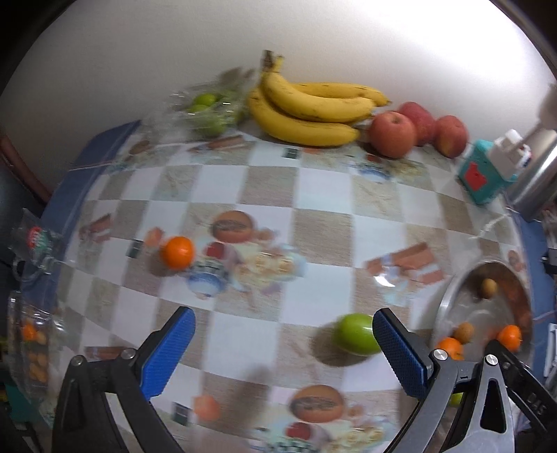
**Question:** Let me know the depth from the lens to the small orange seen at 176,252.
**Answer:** around 7.4 inches

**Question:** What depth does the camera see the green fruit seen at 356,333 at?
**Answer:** around 5.8 inches

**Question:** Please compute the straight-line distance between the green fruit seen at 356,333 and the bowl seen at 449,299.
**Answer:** around 4.0 inches

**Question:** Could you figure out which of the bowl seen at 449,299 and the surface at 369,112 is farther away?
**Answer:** the surface at 369,112

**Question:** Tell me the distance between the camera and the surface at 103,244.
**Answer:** around 9.0 inches

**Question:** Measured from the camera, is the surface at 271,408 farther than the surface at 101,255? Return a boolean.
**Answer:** false

